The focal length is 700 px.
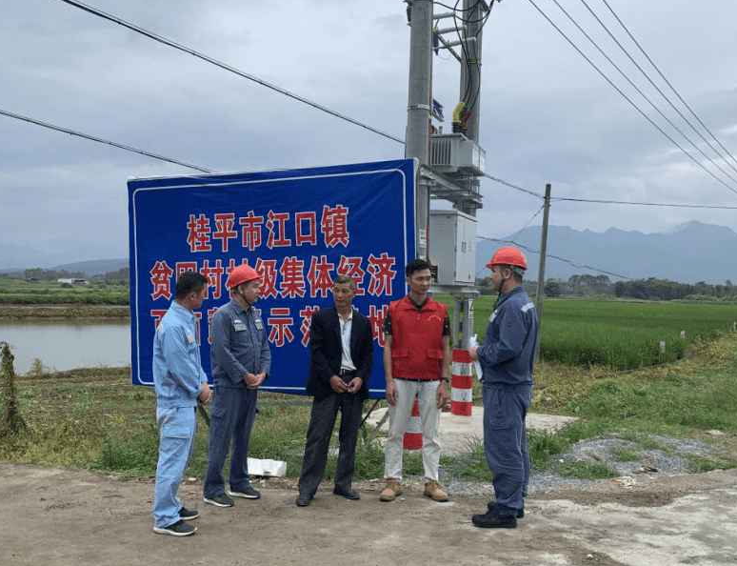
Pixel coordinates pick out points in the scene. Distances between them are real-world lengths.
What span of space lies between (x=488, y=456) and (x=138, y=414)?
6423 mm

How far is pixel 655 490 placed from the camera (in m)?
5.51

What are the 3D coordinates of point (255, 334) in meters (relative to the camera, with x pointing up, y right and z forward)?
(-0.39, -0.84, 5.23)

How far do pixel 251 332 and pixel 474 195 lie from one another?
4.57 m

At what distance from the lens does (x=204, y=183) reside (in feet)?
23.0

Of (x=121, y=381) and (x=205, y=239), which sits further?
(x=121, y=381)

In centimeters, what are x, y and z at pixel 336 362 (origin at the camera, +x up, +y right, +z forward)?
(-58, -24, 520)

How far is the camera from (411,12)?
6.87 metres

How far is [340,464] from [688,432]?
170 inches

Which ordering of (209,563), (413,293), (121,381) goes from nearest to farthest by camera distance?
(209,563)
(413,293)
(121,381)

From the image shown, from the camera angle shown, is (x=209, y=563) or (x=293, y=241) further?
(x=293, y=241)

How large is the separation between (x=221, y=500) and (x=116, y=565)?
1225 millimetres

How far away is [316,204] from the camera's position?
6.54m

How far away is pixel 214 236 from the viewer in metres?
6.98

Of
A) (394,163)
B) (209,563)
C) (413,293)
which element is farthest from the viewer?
(394,163)

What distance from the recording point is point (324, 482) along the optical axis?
5.76 m

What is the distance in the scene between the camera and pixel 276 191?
6702mm

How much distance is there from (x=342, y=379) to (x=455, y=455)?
71.0 inches

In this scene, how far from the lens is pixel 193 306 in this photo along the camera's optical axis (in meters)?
4.51

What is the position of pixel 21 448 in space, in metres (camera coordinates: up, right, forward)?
(-1.66, -3.49, 6.97)

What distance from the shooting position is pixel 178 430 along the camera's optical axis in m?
4.35

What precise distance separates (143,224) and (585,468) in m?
4.85
